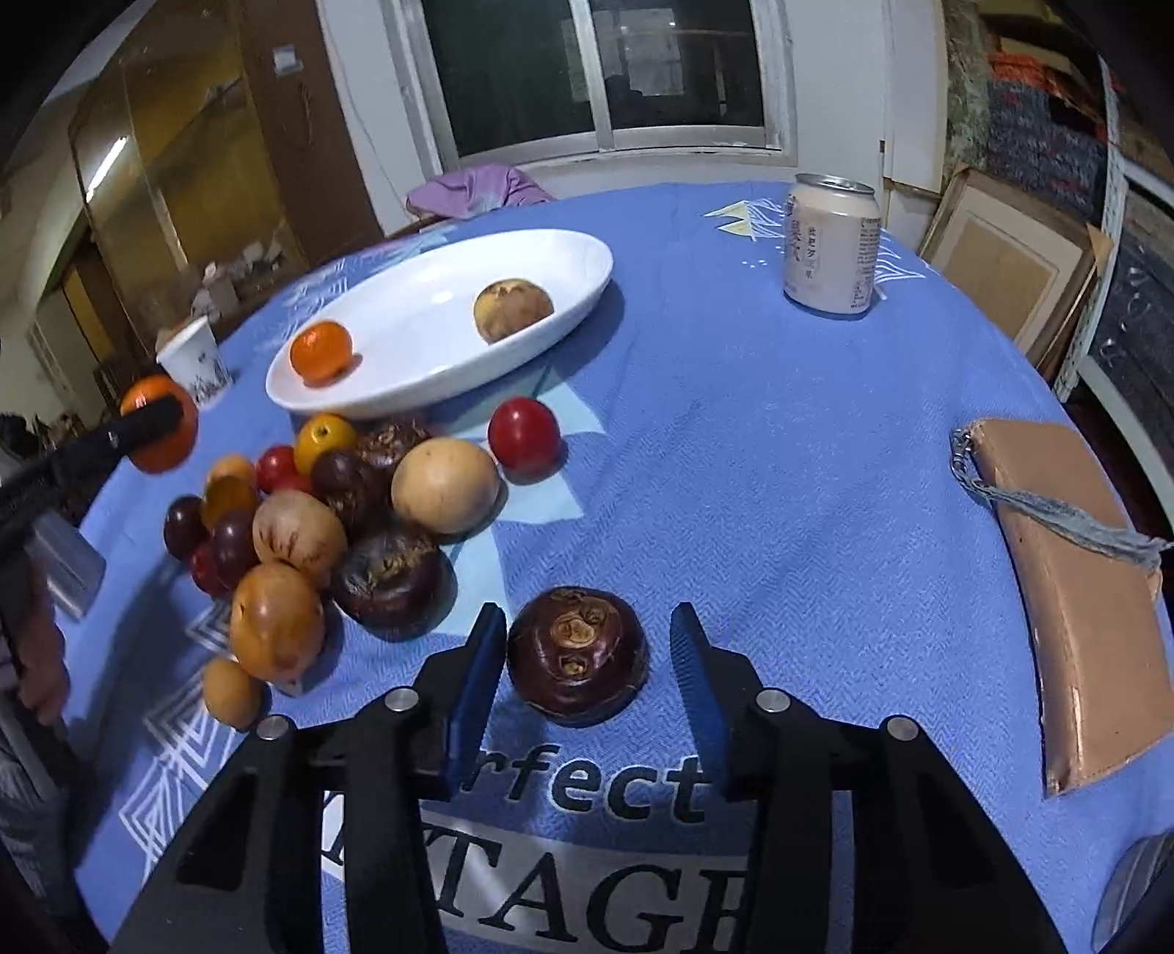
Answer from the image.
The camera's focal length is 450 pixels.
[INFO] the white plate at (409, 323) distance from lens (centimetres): 31.6
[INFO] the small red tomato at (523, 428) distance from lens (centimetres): 17.6
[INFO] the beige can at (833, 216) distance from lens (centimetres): 19.9
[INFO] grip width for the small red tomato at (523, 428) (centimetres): 3.0
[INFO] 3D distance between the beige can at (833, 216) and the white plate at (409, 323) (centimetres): 30.9
